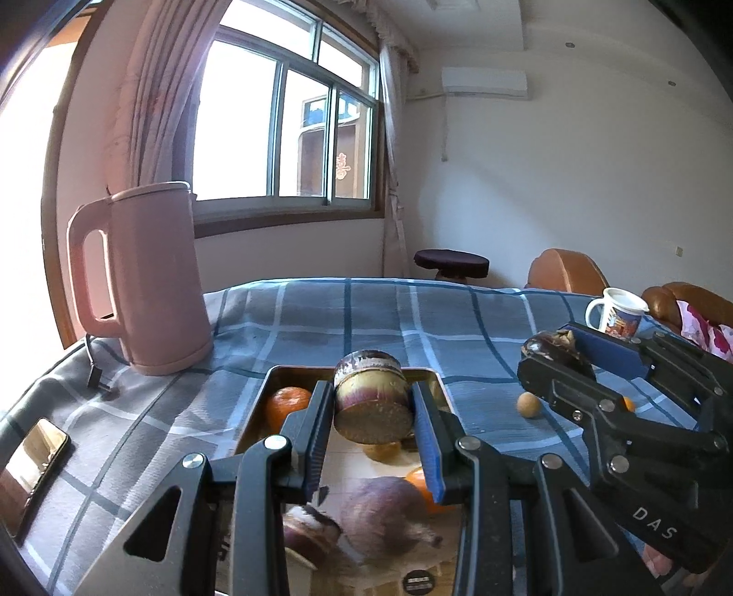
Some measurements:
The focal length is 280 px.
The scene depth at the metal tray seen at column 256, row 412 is 7.4 in.
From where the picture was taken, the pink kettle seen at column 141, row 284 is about 9.6 in away.
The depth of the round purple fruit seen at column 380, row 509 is 4.6 in.
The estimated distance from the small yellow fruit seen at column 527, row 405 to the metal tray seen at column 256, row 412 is 9.7 in.
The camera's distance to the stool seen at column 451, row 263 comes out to 80.9 in.
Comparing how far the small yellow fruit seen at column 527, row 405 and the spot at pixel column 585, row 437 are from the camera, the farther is the small yellow fruit seen at column 527, row 405.
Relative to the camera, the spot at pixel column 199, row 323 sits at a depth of 12.8 in.
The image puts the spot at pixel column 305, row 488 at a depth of 2.6 in.
